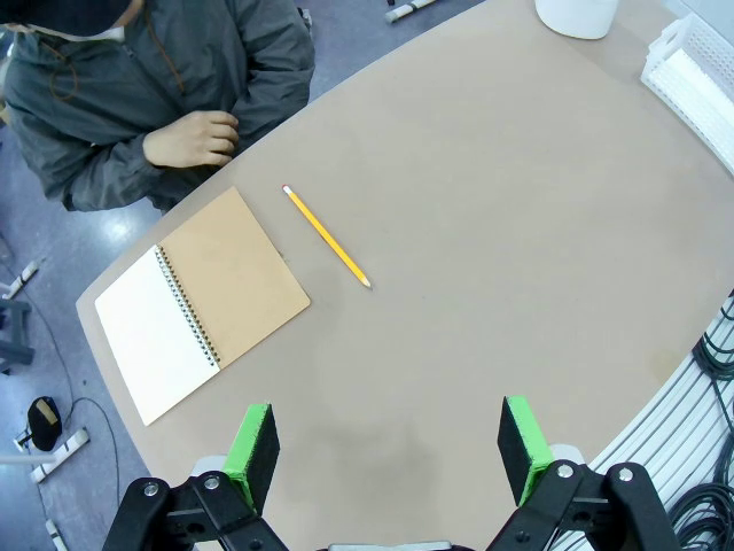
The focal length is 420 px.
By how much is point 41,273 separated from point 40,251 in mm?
135

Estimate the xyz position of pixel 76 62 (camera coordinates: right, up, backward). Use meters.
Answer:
(-0.378, 0.284, -0.393)

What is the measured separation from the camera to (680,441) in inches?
19.08

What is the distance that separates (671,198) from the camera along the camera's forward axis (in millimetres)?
449

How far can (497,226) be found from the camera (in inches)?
18.74

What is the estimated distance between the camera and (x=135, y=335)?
0.509m

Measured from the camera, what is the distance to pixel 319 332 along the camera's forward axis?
0.475 meters

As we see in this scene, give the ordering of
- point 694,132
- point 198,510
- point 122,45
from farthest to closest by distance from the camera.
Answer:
point 694,132 > point 122,45 > point 198,510

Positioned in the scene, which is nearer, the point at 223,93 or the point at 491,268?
the point at 491,268

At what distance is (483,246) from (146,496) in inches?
17.48

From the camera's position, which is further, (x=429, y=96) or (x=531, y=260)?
(x=429, y=96)

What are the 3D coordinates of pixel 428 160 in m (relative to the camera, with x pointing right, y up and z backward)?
(0.080, 0.154, -0.512)

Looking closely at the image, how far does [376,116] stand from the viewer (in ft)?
1.777

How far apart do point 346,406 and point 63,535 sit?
193.0 centimetres

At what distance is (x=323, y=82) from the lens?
1.695 m

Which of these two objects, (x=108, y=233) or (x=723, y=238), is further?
(x=108, y=233)

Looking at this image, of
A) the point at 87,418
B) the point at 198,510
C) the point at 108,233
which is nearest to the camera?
the point at 198,510

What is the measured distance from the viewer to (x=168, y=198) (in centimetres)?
68.7

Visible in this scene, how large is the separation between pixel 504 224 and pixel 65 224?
83.22 inches

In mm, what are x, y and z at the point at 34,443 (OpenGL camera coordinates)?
(-1500, -740, -1343)

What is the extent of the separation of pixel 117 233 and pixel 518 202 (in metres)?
1.738

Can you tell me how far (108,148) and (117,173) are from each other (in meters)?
0.056

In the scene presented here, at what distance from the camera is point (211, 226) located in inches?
21.06
